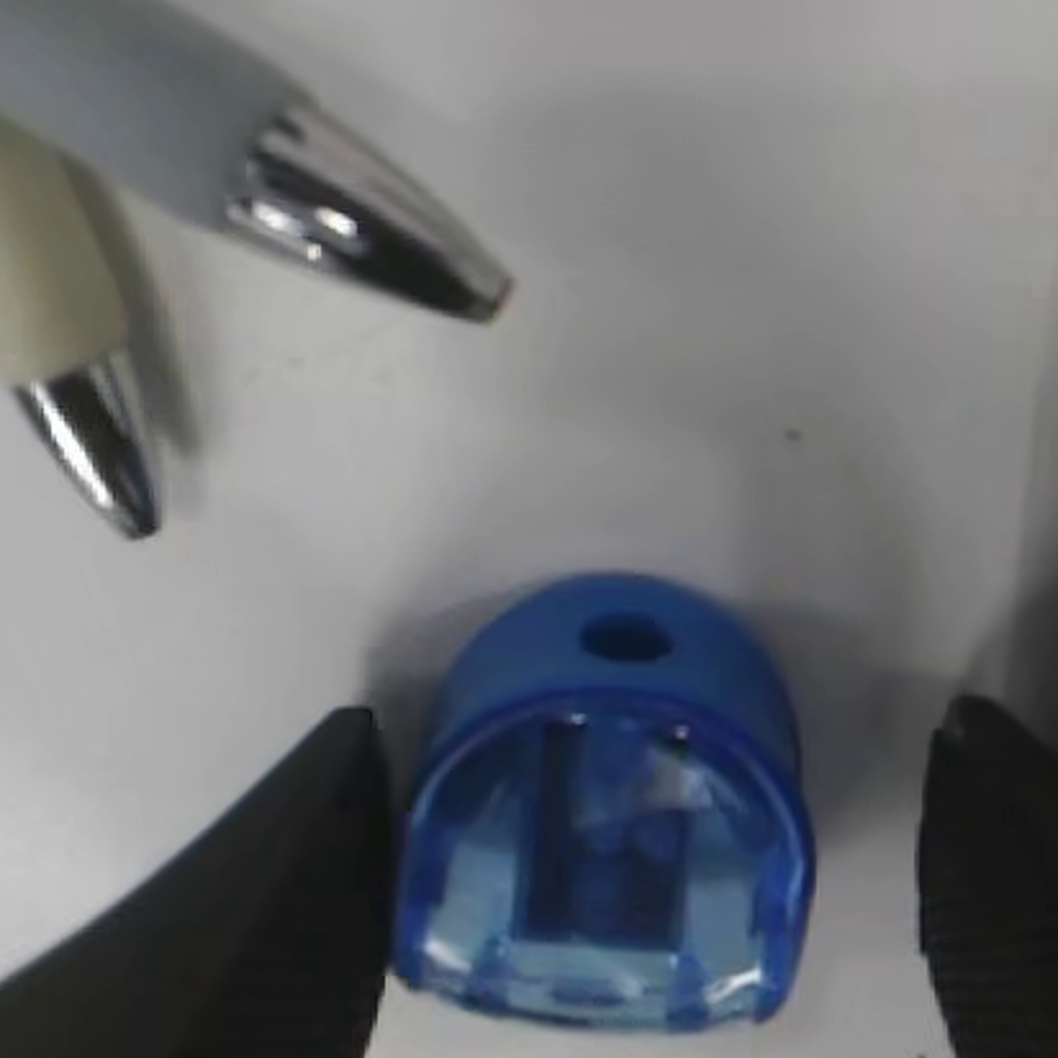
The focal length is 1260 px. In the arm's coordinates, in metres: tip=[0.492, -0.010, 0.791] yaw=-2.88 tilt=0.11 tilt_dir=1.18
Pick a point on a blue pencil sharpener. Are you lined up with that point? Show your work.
Blue pencil sharpener: at (604, 805)
Where the gripper would land: (649, 738)
Error right in the picture ≈ -0.003 m
Error up in the picture ≈ 0.006 m (as if seen from straight overhead; perspective puts the point's pixel below the landing spot)
Picture right, in the arm's axes = (cos(yaw), sin(yaw)) = (cos(-2.88), sin(-2.88)) = (-0.966, -0.259)
Picture up, in the arm's axes = (-sin(yaw), cos(yaw)) = (0.259, -0.966)
Move = error right × picture right + error up × picture up = -0.003 × (-0.966, -0.259) + 0.006 × (0.259, -0.966) = (0.004, -0.005) m
Target = tip + move = (0.492, -0.010) + (0.004, -0.005) = (0.496, -0.015) m
Distance to move = √(0.004² + (-0.005)²) = 0.006 m
Lined up (within 0.02 m)? 0.006 < 0.02, so yes
